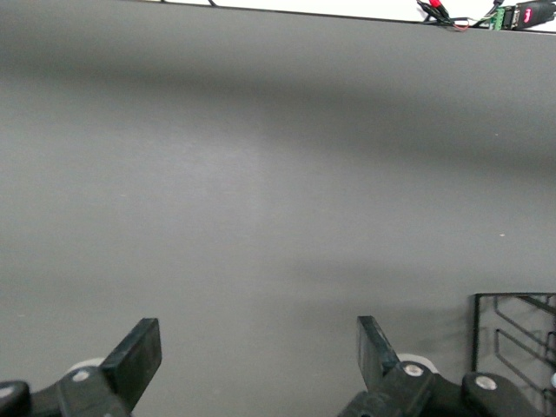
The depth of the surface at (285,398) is 0.522 m.
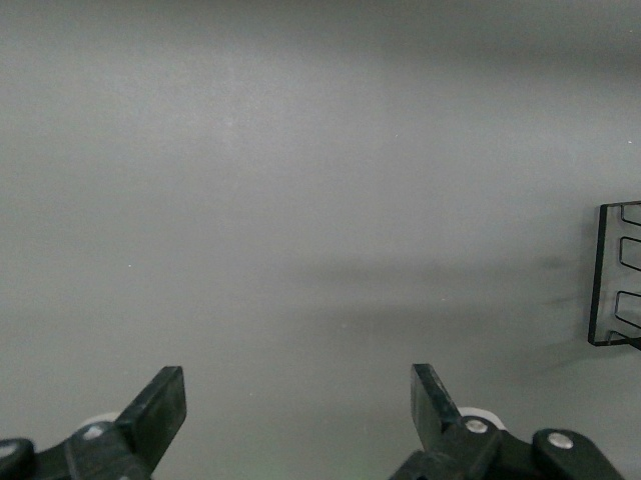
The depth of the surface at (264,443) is 0.623 m.
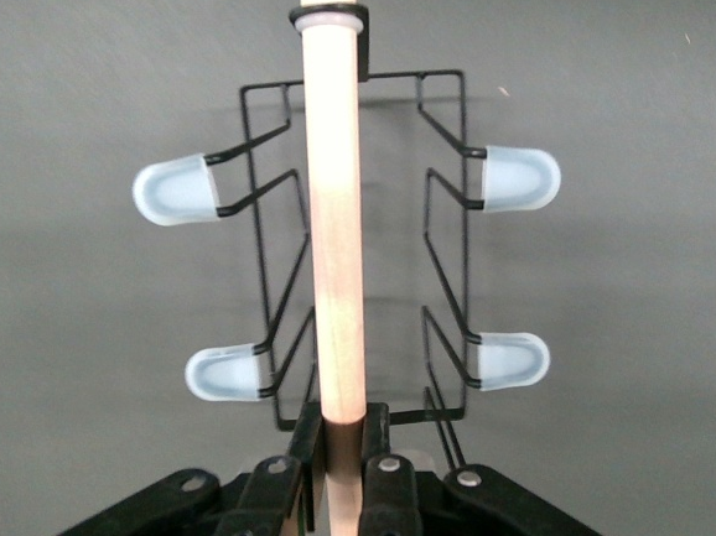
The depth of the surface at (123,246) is 0.368 m.
